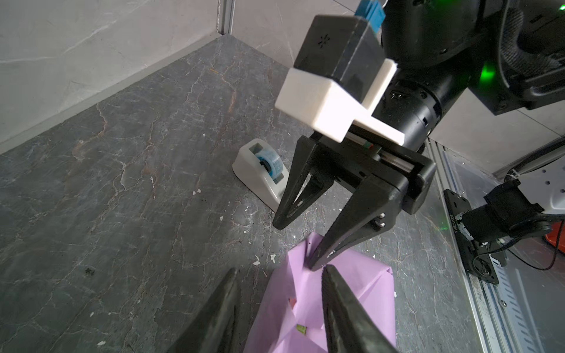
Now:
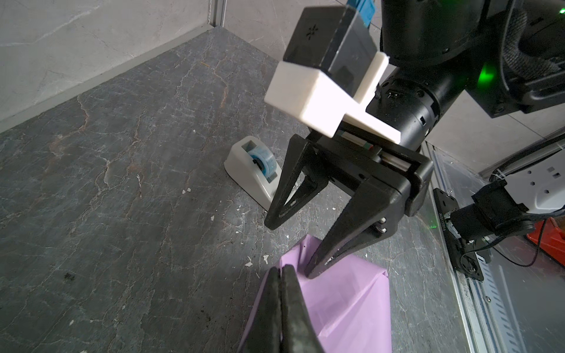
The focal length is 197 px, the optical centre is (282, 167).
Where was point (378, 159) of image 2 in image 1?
[377, 157]
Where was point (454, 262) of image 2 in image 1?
[466, 265]
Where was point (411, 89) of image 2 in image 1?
[414, 91]
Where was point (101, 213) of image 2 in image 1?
[118, 212]
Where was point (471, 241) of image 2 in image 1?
[485, 243]
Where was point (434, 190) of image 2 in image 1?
[445, 191]
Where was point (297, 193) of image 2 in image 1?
[303, 193]
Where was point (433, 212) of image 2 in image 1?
[444, 214]
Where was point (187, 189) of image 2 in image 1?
[197, 191]
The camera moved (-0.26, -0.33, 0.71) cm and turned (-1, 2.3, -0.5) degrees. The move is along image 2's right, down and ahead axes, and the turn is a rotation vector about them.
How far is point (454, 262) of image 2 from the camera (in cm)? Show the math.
Match in image 1: (466, 265)
Lens distortion: small, but non-square pixels can throw off triangulation
Depth: about 40.0 cm
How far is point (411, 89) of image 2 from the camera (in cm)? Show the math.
Match in image 1: (414, 91)
Lens distortion: small
With the camera's turn undone = (414, 91) rotated by (1, -2.3, 0.5) degrees = (404, 90)
Disparity in x = 404 - 411 = -7 px, too small to triangulate
Depth: about 15.2 cm
